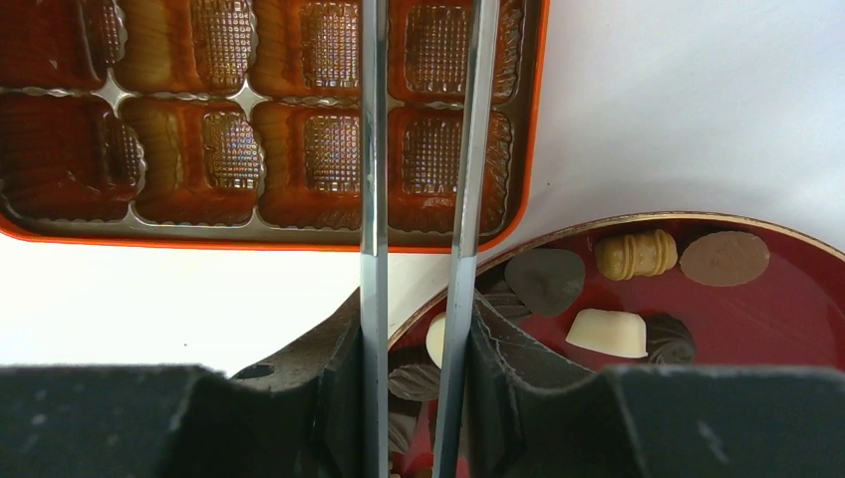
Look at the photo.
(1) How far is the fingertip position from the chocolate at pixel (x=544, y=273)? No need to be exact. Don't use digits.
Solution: Seven centimetres
